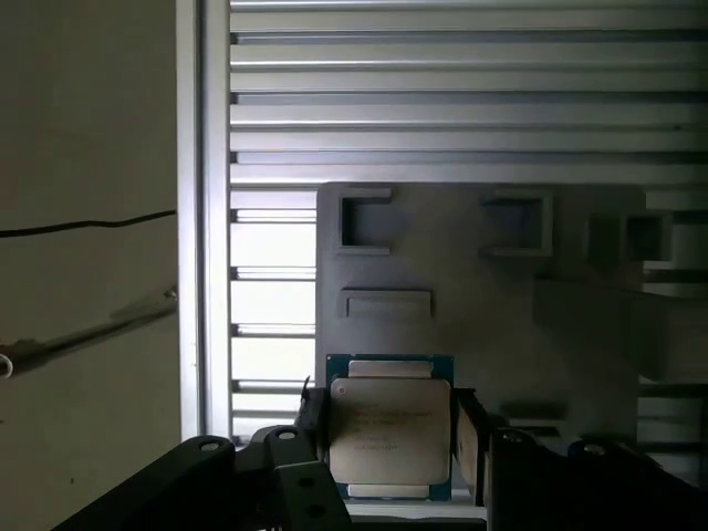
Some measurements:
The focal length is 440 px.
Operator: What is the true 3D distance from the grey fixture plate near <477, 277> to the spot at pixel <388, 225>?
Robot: 68 mm
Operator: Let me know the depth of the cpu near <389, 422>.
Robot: The cpu near <389, 422> sits about 153 mm away.
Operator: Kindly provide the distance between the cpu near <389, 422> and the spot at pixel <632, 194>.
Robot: Around 241 mm, point to point.
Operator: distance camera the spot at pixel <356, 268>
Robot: The spot at pixel <356, 268> sits about 291 mm away.
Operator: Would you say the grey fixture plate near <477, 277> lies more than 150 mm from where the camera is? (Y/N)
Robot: Y
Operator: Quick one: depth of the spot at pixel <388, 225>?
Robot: Close to 290 mm.
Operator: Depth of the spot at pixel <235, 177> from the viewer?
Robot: Depth: 298 mm.
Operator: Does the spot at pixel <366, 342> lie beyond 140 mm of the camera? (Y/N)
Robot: Y
